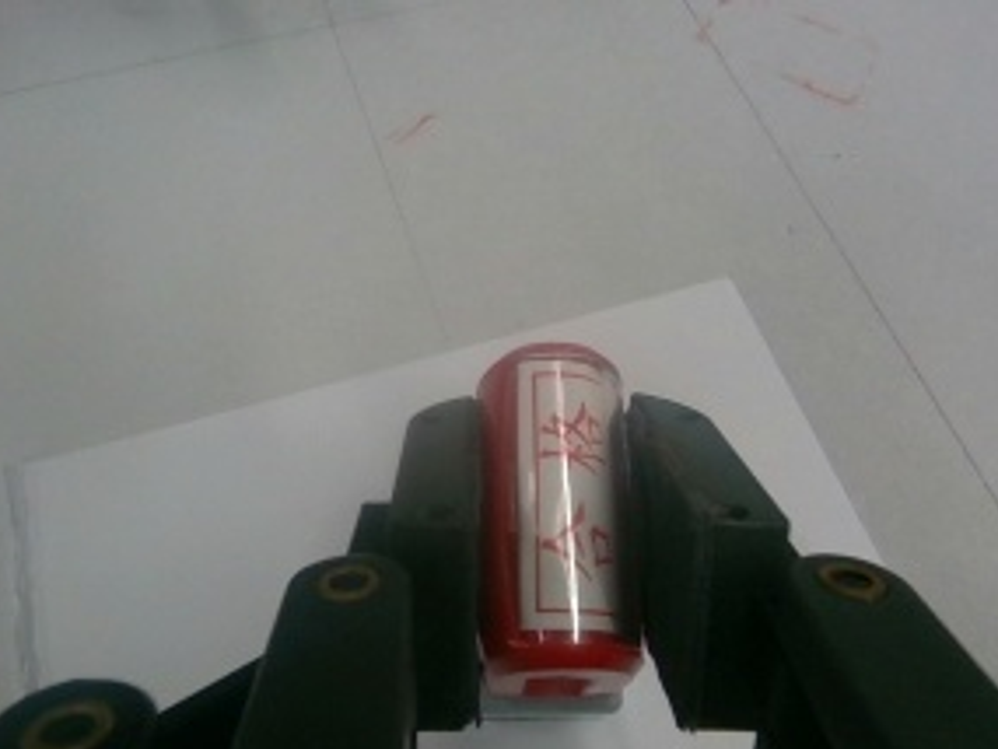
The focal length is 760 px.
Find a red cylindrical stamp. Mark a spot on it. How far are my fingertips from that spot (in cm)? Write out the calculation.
Where the fingertips would meet: at (545, 463), depth ~ 11.2 cm
Red cylindrical stamp: at (562, 621), depth ~ 8.5 cm
Forward = object depth - fingertip depth = 8.5 - 11.2 = -2.7 cm
Right of the fingertips ~ 0.0 cm
Down from the fingertips ~ 1.6 cm
Total distance = sqrt(forward**2 + right**2 + down**2) = sqrt((-2.7)**2 + 0.0**2 + 1.6**2) = 3.1 cm
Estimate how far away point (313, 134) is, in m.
0.181
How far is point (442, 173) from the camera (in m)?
0.178
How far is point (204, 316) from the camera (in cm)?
16.0
